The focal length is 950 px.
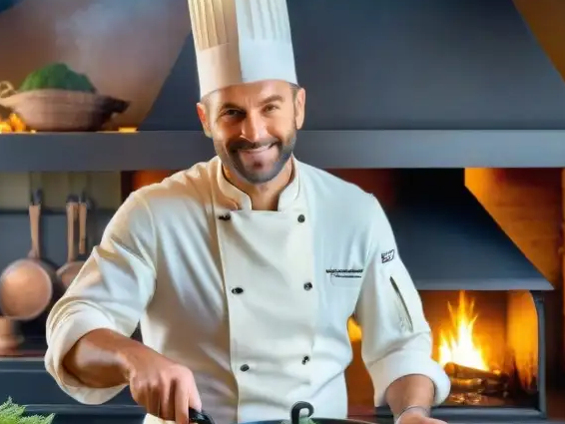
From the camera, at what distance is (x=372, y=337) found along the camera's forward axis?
229 cm

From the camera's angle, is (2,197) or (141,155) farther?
(2,197)

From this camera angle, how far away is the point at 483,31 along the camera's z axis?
4.16m

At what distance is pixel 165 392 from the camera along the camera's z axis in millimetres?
1637

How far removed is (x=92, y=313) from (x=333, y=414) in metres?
0.70

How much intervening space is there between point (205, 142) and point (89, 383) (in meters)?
2.02

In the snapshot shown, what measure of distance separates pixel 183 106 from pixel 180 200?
1795mm

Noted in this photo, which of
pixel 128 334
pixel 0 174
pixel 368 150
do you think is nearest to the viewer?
pixel 128 334

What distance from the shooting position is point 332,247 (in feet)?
7.66

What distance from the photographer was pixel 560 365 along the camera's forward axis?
201 inches

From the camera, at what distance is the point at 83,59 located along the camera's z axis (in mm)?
4904

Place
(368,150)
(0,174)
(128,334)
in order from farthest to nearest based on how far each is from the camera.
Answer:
(0,174), (368,150), (128,334)

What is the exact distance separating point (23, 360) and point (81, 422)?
1.31 ft

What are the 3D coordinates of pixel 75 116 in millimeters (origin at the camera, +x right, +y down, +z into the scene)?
(-866, -400, 3961)

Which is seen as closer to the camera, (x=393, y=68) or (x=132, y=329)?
(x=132, y=329)

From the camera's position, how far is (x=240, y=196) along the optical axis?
2256 mm

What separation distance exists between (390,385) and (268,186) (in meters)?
0.55

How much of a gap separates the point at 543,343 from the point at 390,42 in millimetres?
1440

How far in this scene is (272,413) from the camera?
2.22 meters

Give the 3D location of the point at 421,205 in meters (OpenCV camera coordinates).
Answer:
(0.64, -0.03, 4.35)

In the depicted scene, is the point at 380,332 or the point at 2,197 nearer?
the point at 380,332

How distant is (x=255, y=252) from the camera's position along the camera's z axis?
2238 millimetres

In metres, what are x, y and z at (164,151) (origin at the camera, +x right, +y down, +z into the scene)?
(-0.48, -0.25, 3.82)
